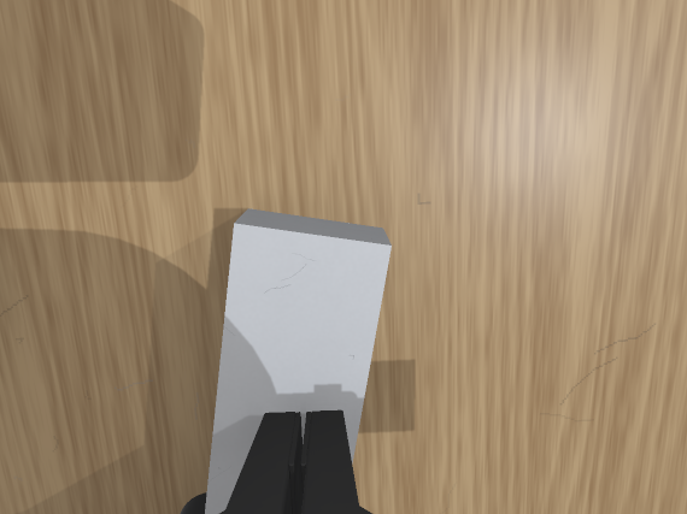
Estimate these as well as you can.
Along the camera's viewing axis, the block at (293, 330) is 9 cm out.
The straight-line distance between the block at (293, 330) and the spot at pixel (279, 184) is 3 cm.
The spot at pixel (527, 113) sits 10 cm from the camera.
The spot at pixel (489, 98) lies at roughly 9 cm from the camera.
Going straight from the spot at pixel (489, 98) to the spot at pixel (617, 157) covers 3 cm.
